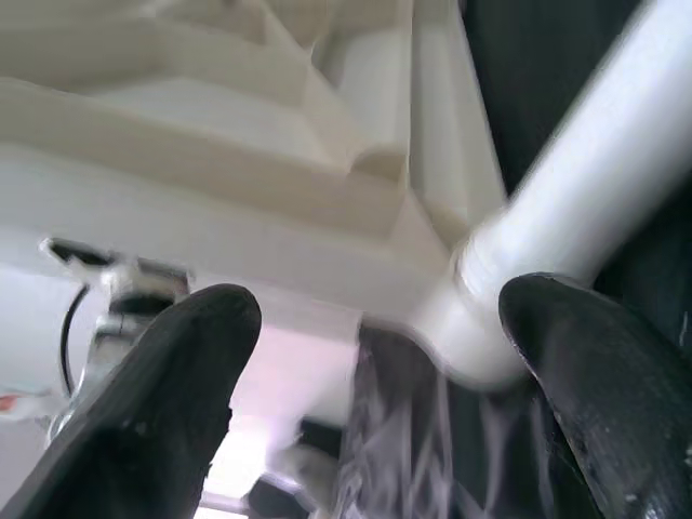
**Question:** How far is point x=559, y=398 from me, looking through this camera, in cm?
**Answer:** Approximately 7.9cm.

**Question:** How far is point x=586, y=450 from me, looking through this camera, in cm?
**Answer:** Approximately 7.1cm.

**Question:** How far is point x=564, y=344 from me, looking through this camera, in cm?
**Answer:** Approximately 7.9cm.

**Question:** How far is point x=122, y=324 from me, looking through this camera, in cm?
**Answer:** Approximately 31.8cm.

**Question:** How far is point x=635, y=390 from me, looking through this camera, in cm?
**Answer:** Approximately 6.2cm.

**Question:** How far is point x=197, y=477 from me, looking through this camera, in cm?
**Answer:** Approximately 7.0cm.

